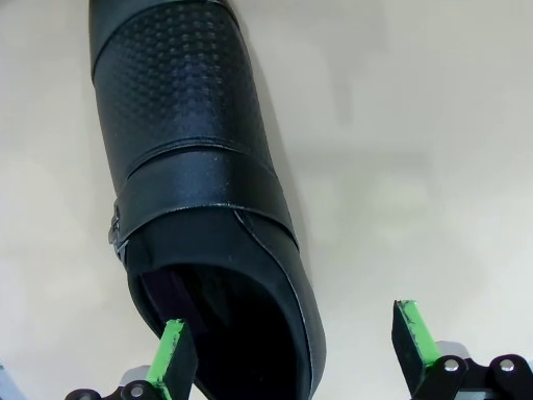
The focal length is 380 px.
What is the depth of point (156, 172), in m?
0.132
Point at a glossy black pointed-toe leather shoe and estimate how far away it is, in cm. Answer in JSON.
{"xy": [204, 240], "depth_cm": 12.1}
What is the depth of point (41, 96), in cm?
20.5
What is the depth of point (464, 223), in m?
0.228
